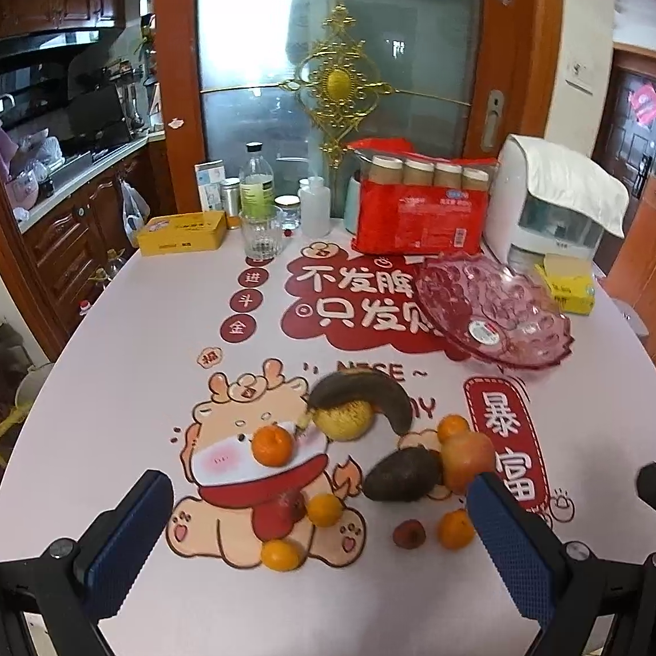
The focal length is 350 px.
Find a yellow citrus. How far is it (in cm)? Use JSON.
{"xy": [344, 419], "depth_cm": 35.3}
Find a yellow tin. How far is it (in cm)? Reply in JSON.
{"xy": [181, 233], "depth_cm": 62.8}
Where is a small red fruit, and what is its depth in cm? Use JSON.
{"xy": [408, 533], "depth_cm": 29.7}
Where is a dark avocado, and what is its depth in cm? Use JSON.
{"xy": [401, 473], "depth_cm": 31.8}
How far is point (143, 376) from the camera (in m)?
0.444
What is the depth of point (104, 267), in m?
1.476
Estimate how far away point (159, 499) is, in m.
0.099
